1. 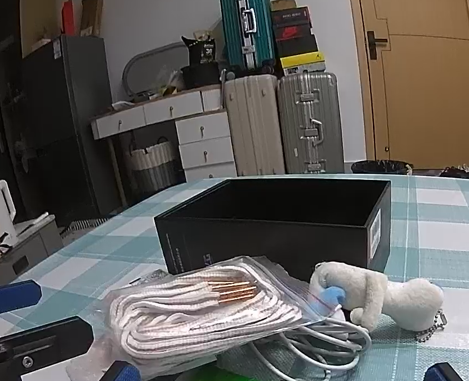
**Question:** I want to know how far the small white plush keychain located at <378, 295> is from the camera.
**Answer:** Around 0.18 meters

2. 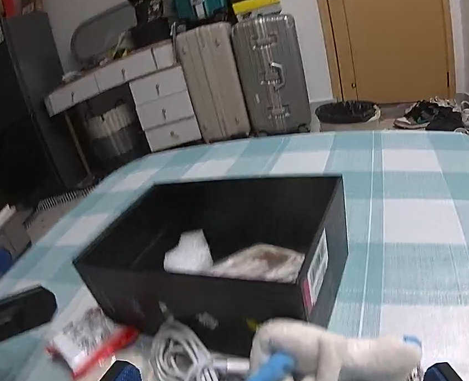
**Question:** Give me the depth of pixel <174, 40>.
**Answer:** Around 1.86 meters

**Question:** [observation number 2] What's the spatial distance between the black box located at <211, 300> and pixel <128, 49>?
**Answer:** Around 2.10 meters

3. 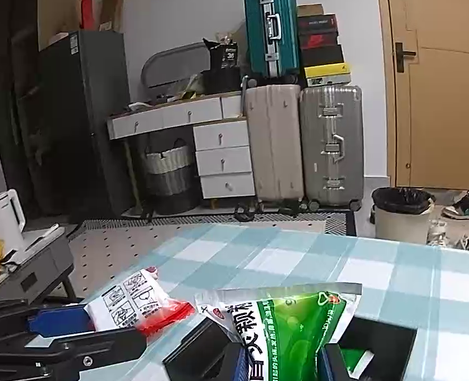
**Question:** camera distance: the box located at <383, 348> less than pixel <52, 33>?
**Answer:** Yes

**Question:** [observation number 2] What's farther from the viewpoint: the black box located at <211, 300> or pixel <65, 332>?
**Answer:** Pixel <65, 332>

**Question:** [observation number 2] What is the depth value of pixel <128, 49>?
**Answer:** Around 1.93 meters

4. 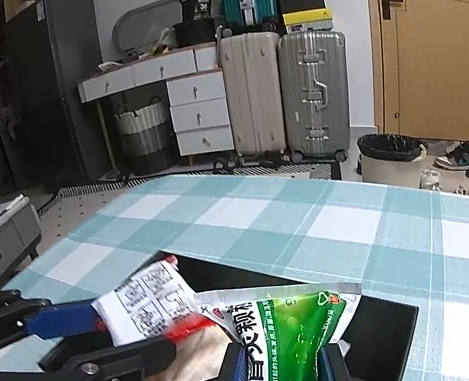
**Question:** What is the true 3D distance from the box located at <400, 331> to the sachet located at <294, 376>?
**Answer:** Around 0.07 meters

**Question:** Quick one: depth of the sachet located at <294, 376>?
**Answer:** Around 0.10 meters

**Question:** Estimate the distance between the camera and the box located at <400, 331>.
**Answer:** Around 0.14 meters

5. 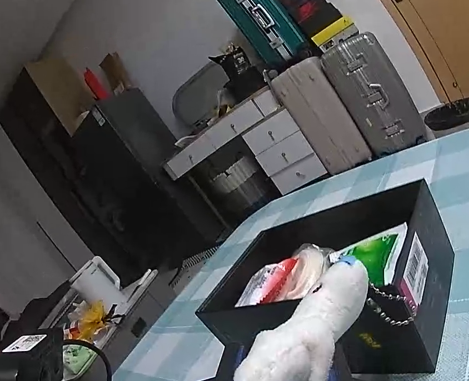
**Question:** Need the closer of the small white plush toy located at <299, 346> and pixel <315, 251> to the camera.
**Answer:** The small white plush toy located at <299, 346>

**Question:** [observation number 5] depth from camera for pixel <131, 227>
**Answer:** Around 2.86 meters

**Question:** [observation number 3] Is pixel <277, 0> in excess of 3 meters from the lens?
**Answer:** No

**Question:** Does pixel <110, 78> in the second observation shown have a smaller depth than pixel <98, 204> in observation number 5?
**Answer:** Yes

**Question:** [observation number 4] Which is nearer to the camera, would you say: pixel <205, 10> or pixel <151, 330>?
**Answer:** Pixel <151, 330>

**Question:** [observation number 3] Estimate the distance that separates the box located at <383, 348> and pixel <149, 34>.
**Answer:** Around 2.72 meters

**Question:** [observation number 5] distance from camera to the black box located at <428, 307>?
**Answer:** Around 0.17 meters

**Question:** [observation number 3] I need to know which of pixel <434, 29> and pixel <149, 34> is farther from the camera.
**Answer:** Pixel <149, 34>

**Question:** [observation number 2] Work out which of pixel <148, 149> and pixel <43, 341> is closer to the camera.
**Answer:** Pixel <43, 341>

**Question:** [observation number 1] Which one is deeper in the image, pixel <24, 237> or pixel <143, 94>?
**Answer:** Pixel <143, 94>

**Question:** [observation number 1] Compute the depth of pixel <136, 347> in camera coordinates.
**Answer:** Around 0.14 meters

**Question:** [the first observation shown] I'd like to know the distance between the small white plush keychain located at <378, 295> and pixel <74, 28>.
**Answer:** Around 2.96 meters

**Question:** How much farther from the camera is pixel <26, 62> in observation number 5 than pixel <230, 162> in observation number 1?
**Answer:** 0.51 meters

